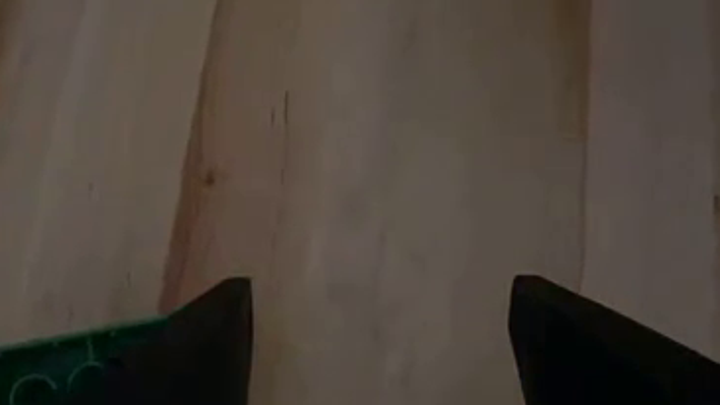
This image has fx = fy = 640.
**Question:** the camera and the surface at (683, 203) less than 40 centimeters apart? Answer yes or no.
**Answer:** yes

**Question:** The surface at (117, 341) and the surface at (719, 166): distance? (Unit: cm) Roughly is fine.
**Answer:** roughly 21 centimeters

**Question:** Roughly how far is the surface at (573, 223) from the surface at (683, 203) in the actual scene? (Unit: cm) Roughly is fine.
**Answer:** roughly 4 centimeters

